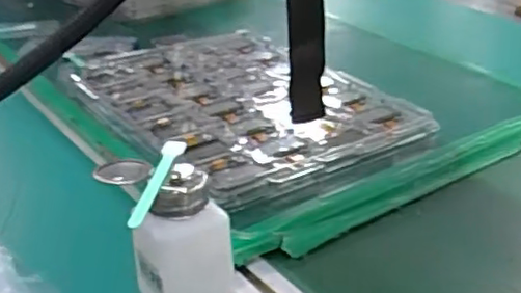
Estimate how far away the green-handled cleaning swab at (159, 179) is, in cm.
41.8
